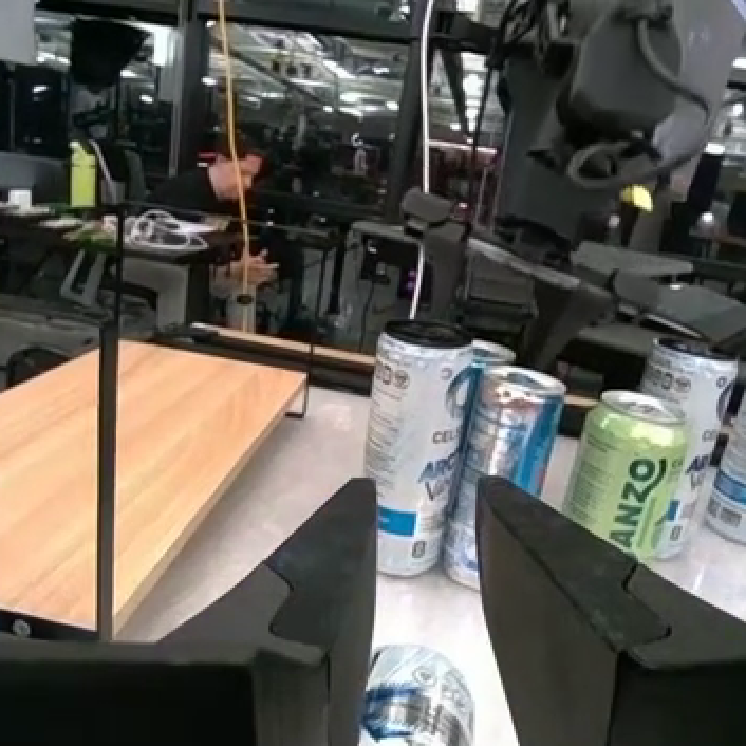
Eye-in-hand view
(1) Taking horizontal pixel position as a number rising toward the right, does the green can near (x=632, y=449) score higher than the silver can near (x=421, y=381)?
Solution: Yes
(2) In Hebrew reading order, which of the silver can near (x=421, y=381) or the green can near (x=632, y=449) would be read first?
Solution: The green can
